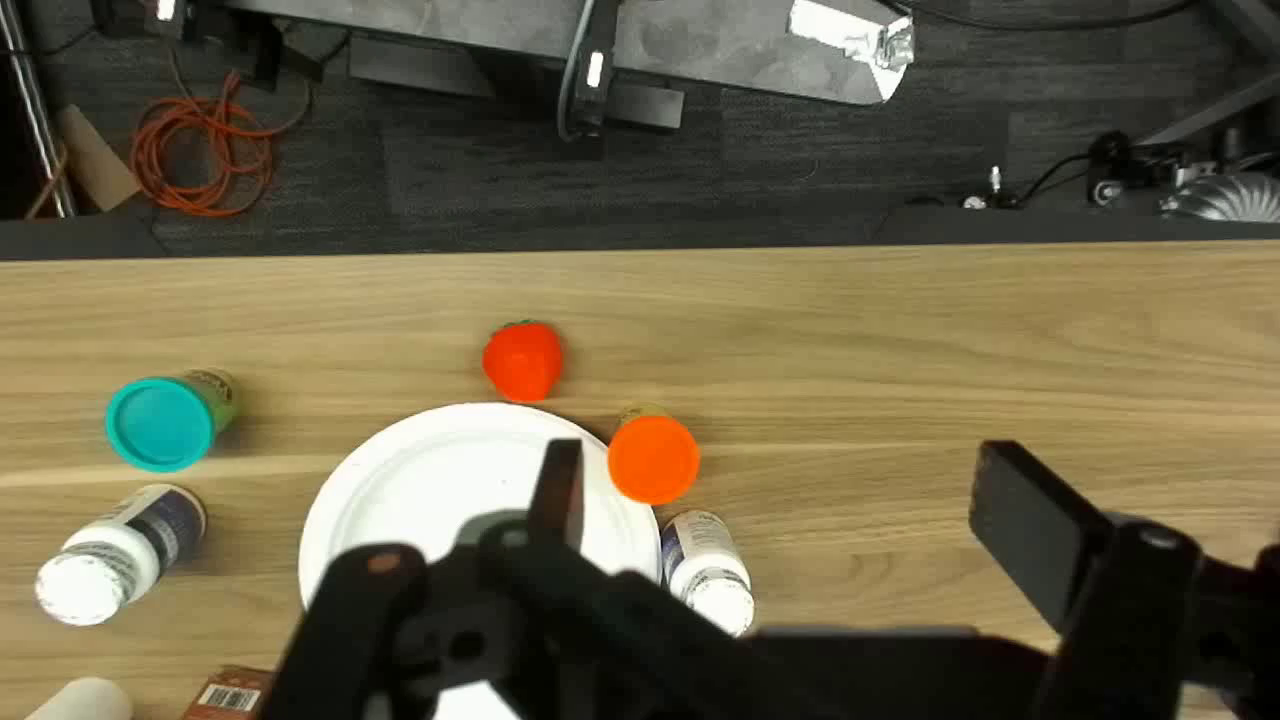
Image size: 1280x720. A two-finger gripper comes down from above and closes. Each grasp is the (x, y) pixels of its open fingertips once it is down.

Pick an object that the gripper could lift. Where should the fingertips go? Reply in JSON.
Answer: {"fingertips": [[146, 354], [228, 463]]}

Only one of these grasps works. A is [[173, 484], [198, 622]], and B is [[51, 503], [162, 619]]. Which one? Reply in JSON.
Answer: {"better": "B", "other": "slips"}

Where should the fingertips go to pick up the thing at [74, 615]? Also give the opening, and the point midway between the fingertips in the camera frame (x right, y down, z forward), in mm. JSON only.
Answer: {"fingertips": [[69, 512], [166, 598]], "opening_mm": 66, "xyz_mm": [-280, 103, 392]}

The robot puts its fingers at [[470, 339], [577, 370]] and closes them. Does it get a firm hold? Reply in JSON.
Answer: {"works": true}

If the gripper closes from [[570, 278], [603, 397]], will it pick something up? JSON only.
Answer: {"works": false, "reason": "misses"}

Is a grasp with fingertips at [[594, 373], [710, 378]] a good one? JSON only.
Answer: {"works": false, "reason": "slips"}

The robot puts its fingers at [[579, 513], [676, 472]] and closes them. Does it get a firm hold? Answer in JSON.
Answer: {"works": false, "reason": "finger_hits_object"}

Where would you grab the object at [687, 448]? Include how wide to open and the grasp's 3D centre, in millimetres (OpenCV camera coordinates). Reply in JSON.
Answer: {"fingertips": [[590, 461], [705, 426]], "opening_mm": 72, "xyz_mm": [3, 47, 437]}

